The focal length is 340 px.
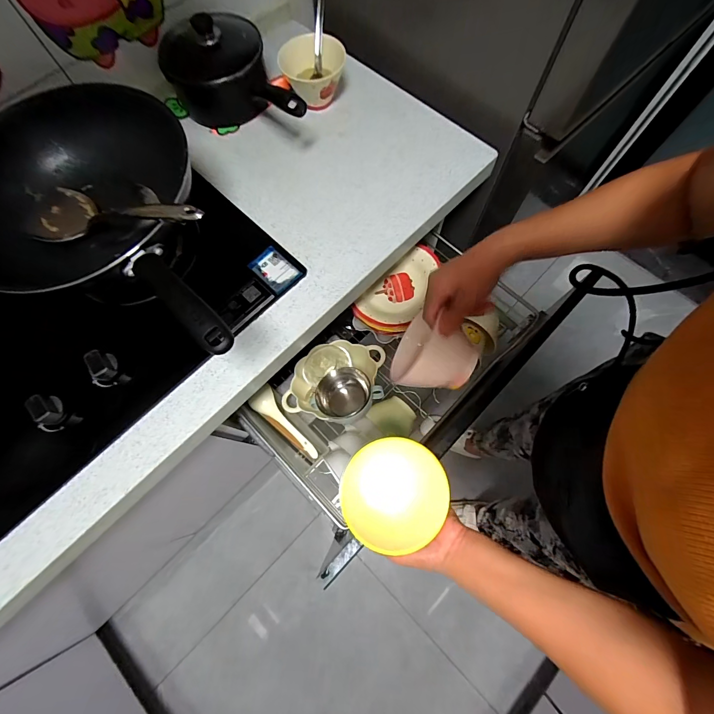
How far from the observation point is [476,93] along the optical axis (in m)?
1.03

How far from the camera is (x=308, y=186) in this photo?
25.21 inches

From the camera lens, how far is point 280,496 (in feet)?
3.94

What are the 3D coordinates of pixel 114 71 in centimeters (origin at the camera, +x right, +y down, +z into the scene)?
(-44.4, -52.4, 62.8)

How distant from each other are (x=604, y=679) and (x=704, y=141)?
1.86 meters

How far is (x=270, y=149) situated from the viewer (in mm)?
663

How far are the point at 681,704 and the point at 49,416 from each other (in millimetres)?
723

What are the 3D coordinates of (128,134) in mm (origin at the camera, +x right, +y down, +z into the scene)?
(-342, -334, 514)

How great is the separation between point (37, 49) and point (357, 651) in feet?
5.27

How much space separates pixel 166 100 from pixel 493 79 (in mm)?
883

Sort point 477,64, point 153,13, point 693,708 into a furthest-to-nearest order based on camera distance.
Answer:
point 477,64 > point 153,13 > point 693,708

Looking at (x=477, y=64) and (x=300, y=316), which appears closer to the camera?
(x=300, y=316)

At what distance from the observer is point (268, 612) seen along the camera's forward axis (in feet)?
3.68

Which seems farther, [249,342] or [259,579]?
[259,579]

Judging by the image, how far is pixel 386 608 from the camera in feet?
3.67

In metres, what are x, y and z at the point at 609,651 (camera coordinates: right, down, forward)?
(0.203, 0.236, 0.275)

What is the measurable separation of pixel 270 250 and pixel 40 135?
1.182 feet

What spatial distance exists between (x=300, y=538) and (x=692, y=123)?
202.8cm

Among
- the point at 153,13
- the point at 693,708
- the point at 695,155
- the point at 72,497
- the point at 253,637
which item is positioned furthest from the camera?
the point at 253,637

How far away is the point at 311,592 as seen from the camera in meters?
1.14

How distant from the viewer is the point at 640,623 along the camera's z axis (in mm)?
287

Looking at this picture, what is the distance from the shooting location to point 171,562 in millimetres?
1177

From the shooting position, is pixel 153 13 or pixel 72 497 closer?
pixel 72 497
